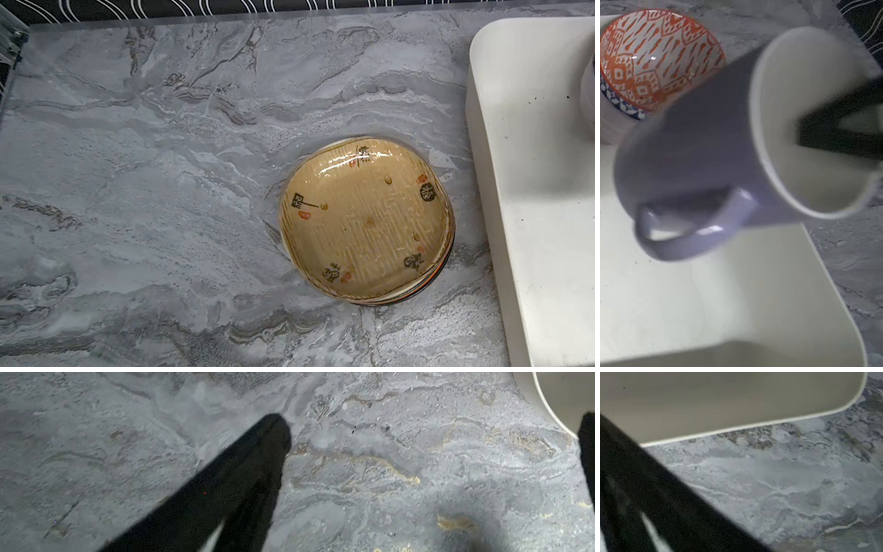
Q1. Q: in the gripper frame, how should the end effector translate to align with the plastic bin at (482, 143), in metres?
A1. Move 0.048 m right and 0.049 m up to align with the plastic bin at (482, 143).

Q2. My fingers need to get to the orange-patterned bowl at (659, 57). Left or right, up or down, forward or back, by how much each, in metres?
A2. 0.248 m right, 0.119 m up and 0.323 m forward, gripper frame.

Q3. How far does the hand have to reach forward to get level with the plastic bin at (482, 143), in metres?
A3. 0.236 m in the pointing direction.

